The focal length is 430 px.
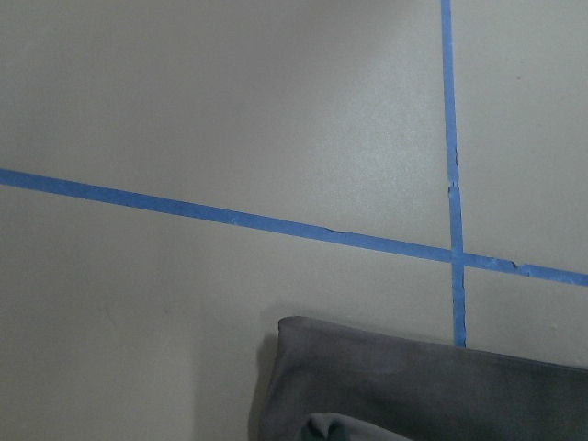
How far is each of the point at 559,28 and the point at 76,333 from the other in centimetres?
51.2

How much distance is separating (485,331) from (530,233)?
0.307 ft

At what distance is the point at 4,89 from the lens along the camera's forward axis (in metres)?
0.28

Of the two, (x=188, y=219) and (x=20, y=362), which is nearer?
(x=20, y=362)

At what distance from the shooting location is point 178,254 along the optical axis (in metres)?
0.28

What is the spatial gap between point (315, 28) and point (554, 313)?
29.8 cm

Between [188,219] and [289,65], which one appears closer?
[188,219]

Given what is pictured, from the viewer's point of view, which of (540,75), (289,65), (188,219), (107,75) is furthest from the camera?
(540,75)

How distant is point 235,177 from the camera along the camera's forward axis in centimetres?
30.1

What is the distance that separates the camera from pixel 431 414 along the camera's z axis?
0.28m

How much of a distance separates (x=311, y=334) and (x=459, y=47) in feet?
0.98

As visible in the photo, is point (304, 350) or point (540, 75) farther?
point (540, 75)

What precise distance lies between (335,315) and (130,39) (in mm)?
252

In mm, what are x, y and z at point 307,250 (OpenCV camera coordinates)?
(9, 19, 296)

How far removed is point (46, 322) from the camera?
0.25 meters

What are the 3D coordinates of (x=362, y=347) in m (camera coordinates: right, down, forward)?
(0.044, 0.081, 0.278)

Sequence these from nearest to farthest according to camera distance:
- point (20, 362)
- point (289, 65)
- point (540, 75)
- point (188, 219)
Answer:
point (20, 362)
point (188, 219)
point (289, 65)
point (540, 75)

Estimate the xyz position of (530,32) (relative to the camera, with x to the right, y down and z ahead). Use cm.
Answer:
(23.4, -18.9, 42.2)

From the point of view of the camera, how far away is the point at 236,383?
0.26 m

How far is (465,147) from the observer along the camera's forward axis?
1.168 ft

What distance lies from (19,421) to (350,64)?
1.097 ft

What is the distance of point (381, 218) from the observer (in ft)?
1.04

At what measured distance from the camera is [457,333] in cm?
30.2
